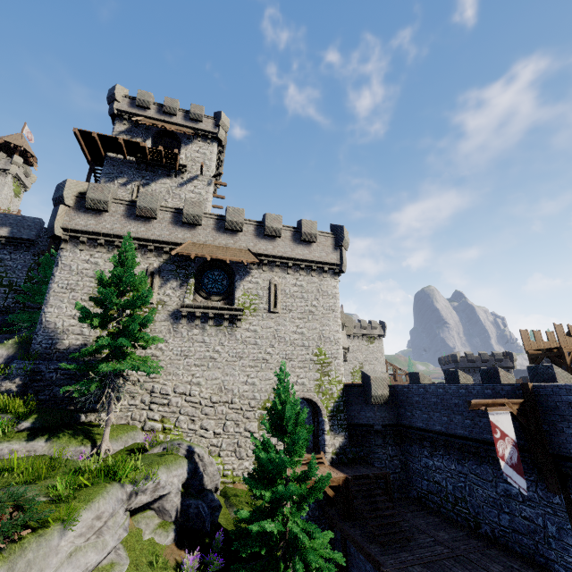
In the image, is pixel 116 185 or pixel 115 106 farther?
pixel 115 106

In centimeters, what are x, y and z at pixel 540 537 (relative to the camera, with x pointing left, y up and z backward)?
(-1050, -1039, -1181)

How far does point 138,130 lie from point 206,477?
101ft

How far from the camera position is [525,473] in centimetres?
1256

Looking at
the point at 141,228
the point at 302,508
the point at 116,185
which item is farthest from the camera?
the point at 116,185

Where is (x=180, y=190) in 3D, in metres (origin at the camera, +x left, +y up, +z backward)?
(10.19, 9.24, -27.75)

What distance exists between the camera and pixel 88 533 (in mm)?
7844

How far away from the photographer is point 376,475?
16.8 m

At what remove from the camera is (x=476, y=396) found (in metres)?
14.5

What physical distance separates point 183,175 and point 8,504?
2685 centimetres

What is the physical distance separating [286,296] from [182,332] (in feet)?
25.4

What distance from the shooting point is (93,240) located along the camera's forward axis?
61.7ft

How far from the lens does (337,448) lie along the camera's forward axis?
1930cm

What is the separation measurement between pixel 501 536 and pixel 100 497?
17.0m

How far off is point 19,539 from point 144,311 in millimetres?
12579

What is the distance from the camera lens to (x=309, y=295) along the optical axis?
73.0 ft

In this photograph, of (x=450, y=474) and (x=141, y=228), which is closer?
(x=450, y=474)

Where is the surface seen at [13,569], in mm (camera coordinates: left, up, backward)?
(6233, -6500, -6551)

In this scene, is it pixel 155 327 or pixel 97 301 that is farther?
pixel 155 327

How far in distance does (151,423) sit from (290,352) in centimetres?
948

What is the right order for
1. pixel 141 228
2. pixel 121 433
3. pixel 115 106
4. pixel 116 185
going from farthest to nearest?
pixel 115 106 → pixel 116 185 → pixel 141 228 → pixel 121 433

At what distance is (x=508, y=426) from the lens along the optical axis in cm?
1097

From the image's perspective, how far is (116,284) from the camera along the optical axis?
47.6 ft
